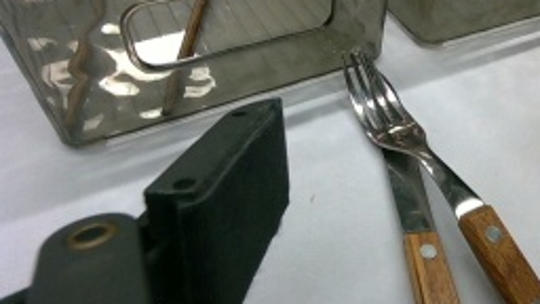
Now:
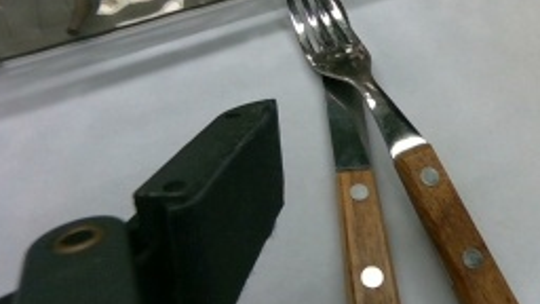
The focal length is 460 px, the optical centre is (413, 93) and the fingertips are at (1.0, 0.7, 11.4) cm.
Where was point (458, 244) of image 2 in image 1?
[525, 296]
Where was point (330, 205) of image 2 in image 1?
[400, 265]
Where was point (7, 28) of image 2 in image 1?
[113, 110]
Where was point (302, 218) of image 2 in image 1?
[374, 279]
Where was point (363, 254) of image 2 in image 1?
out of view
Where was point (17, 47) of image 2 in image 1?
[120, 127]
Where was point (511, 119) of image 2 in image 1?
out of view
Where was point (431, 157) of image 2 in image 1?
[492, 216]
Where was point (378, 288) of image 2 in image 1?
out of view
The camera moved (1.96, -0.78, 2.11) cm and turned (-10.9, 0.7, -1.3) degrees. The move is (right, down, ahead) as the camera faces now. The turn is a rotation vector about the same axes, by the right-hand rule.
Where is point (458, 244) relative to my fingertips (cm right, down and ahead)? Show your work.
In image 1: (525, 296)
Lens distortion: small
With the camera's turn undone = (525, 296) rotated by (10.9, -0.7, 1.3) degrees = (509, 200)
Shift in x = 509 - 458 = 51 px
Pixels from centre = 509 - 413 = 96 px
Depth = (focal length × move right - pixels from centre × move ahead) / shift = (460 × 1.96 - 96 × 2.11) / 51 = (901.6 - 202.56) / 51 = 699.04 / 51 = 13.7 cm
Right of the camera = (x - centre x) × depth / focal length = (458 - 413) × 13.7 / 460 = 1.3 cm
Down from the camera = (y - centre y) × depth / focal length = (244 - 93) × 13.7 / 460 = 4.5 cm
Offset = (right, down, depth) - fingertips = (1.3, 4.5, 13.7) - (1.0, 0.7, 11.4) = (0.3, 3.8, 2.3) cm
Between the fingers? no
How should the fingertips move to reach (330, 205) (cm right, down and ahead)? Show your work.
In image 1: (400, 265)
Lens distortion: small
With the camera's turn undone = (400, 265) rotated by (10.9, -0.7, 1.3) degrees = (392, 170)
Shift in x = 392 - 330 = 62 px
Pixels from centre = 392 - 413 = -21 px
Depth = (focal length × move right - pixels from centre × move ahead) / shift = (460 × 1.96 - (-21) × 2.11) / 62 = (901.6 - (-44.31)) / 62 = 945.91 / 62 = 15.3 cm
Right of the camera = (x - centre x) × depth / focal length = (330 - 413) × 15.3 / 460 = -2.8 cm
Down from the camera = (y - centre y) × depth / focal length = (205 - 93) × 15.3 / 460 = 3.7 cm
Offset = (right, down, depth) - fingertips = (-2.8, 3.7, 15.3) - (1.0, 0.7, 11.4) = (-3.8, 3.0, 3.9) cm
Between the fingers? no
